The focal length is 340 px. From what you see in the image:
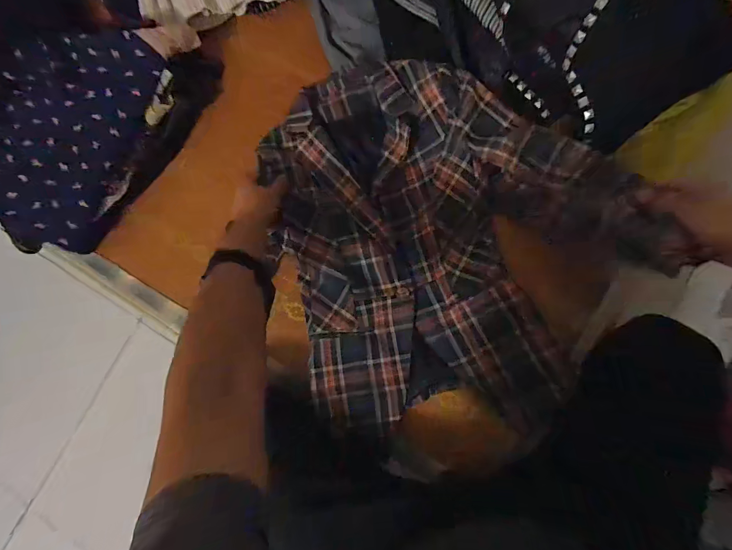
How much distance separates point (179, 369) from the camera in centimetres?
31.0

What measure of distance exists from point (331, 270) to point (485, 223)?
0.273m

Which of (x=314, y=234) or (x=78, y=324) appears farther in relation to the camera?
(x=78, y=324)

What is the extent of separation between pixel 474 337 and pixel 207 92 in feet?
2.280

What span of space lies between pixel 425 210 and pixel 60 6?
951 mm

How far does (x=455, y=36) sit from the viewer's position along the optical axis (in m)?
0.575

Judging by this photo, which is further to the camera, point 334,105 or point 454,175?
point 334,105

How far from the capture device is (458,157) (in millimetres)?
558

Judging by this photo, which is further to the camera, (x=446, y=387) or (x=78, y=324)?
(x=78, y=324)

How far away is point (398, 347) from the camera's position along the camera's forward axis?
1.875 feet

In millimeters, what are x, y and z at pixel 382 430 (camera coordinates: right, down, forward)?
(27, 253, 550)

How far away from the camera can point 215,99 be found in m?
0.686

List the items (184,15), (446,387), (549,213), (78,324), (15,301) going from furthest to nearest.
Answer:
1. (78,324)
2. (15,301)
3. (184,15)
4. (446,387)
5. (549,213)

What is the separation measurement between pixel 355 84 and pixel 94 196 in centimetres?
50.7

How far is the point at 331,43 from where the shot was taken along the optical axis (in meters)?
0.631

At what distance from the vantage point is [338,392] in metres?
0.551

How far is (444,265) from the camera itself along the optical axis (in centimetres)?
57.3

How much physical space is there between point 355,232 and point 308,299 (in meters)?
0.142

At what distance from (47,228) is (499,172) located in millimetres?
789

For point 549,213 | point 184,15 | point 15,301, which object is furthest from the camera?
point 15,301

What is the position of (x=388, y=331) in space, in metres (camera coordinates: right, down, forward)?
(0.039, 0.096, 0.572)

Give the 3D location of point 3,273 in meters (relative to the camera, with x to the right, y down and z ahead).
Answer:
(-0.984, -0.004, 0.915)

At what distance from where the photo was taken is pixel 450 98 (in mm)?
553
